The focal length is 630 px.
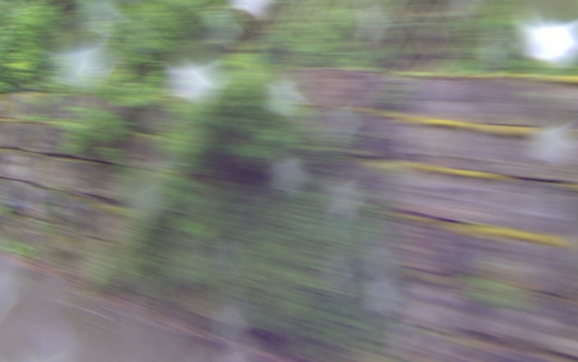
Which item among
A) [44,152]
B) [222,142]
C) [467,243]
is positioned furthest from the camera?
[44,152]

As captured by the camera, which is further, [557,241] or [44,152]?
[44,152]

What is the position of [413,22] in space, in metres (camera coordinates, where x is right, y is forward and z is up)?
(1.13, 5.57, 1.38)

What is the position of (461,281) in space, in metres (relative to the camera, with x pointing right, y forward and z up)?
(1.21, 4.28, -0.67)

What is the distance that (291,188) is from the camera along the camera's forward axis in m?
5.02

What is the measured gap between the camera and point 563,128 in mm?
4159

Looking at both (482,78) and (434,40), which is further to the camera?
(434,40)

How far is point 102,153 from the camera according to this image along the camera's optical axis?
6.64 metres

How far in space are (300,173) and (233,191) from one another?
0.59 meters

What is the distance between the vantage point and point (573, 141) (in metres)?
4.00

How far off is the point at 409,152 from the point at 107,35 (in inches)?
183

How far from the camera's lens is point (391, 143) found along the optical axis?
485 centimetres

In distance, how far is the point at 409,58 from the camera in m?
5.49

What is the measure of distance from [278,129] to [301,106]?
32 centimetres

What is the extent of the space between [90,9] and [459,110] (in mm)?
5248

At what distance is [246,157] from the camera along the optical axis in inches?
195

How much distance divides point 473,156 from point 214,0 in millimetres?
3868

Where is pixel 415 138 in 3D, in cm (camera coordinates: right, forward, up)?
(97, 471, 31)

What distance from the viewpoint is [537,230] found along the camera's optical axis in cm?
403

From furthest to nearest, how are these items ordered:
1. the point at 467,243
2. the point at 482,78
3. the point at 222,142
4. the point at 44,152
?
the point at 44,152 → the point at 222,142 → the point at 482,78 → the point at 467,243

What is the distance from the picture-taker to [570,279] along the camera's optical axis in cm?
376

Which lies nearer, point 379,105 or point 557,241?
point 557,241

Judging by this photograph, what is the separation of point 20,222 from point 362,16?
14.8ft
